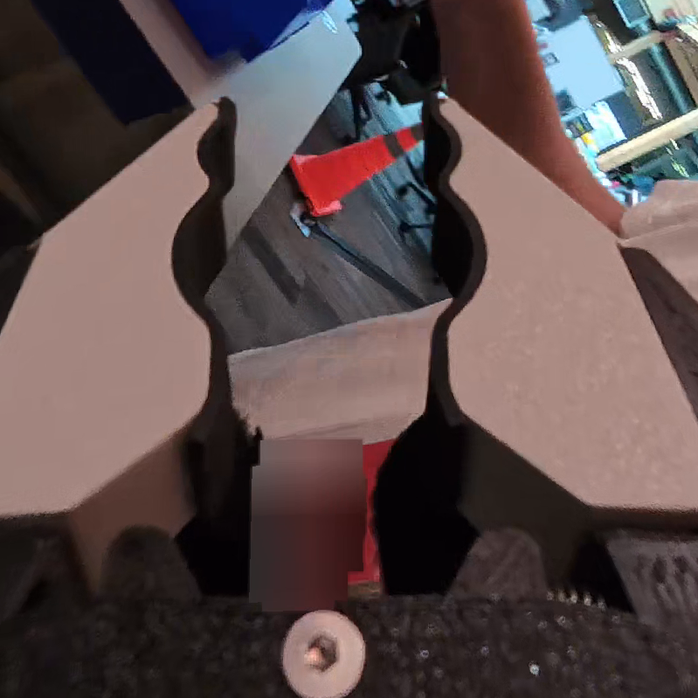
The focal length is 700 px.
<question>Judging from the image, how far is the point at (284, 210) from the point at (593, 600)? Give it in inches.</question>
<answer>~113 inches.</answer>
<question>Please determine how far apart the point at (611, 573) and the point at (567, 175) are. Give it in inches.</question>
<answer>~16 inches.</answer>
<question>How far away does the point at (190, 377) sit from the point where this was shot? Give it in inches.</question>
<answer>~3 inches.</answer>
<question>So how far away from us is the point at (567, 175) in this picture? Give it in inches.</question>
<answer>~17 inches.</answer>
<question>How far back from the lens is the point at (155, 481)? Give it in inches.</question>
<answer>~3 inches.</answer>
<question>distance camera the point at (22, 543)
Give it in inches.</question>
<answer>~3 inches.</answer>
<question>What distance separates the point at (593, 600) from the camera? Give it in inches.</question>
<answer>~3 inches.</answer>
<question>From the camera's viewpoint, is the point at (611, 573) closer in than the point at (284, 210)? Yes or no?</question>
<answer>Yes.</answer>
